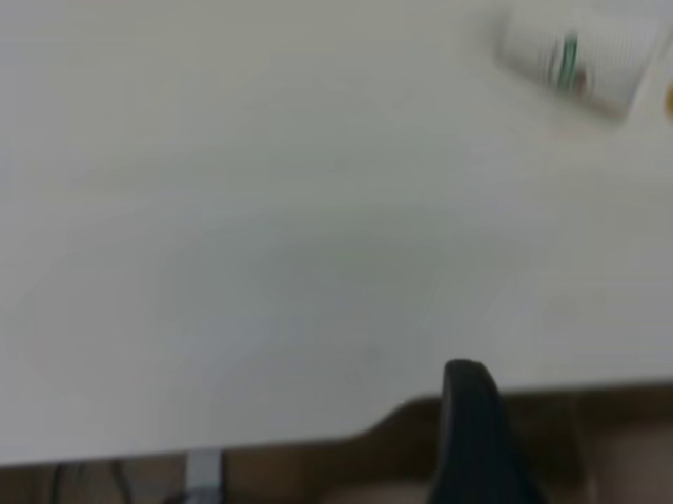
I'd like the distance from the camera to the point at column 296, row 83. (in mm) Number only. 554
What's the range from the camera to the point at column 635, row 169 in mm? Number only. 515
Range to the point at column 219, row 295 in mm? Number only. 478
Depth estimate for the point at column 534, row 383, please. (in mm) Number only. 448
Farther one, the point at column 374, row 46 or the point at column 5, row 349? point at column 374, row 46
